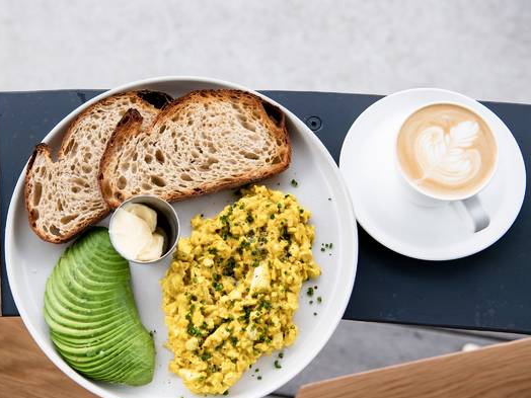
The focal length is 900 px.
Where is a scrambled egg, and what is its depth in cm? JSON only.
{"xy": [236, 287], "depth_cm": 71.0}
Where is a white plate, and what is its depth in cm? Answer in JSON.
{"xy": [148, 287], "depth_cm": 75.1}
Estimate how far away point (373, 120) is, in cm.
75.8
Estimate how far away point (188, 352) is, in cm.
70.7
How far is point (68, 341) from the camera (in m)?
0.72
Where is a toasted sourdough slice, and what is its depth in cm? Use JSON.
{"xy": [196, 148], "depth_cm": 75.9}
